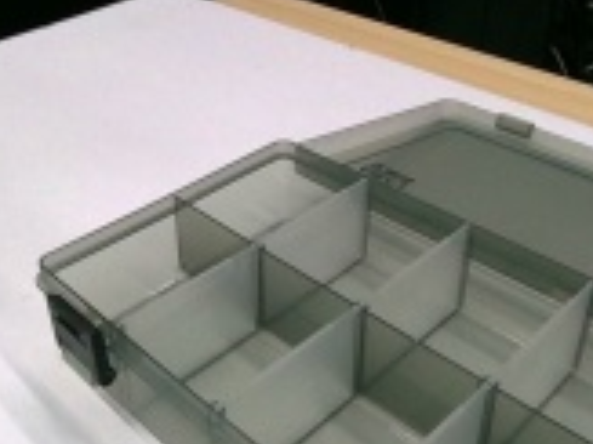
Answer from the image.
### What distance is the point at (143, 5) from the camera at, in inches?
Maybe 24.6 in.

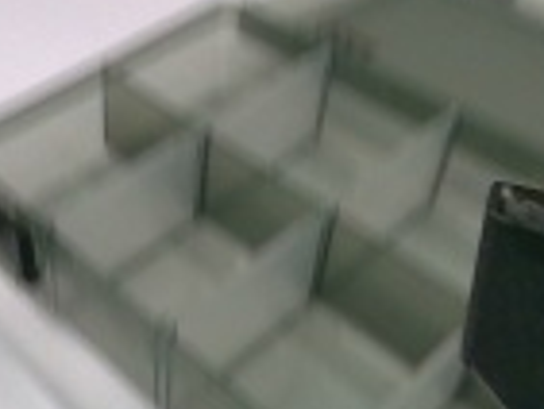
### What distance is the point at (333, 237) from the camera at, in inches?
Maybe 9.8 in.

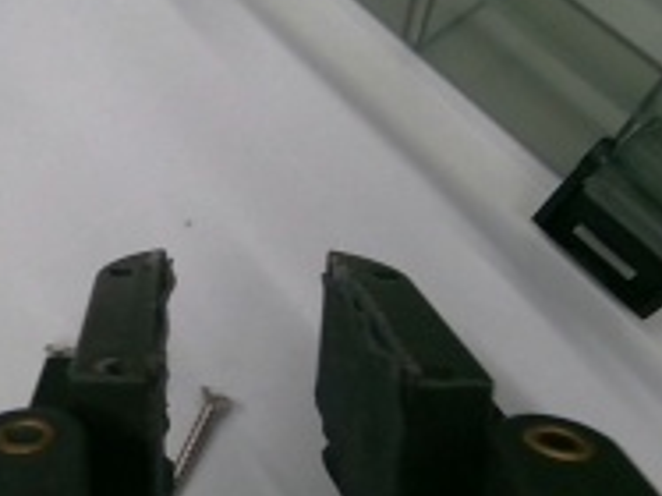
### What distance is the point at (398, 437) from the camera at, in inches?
Maybe 2.8 in.

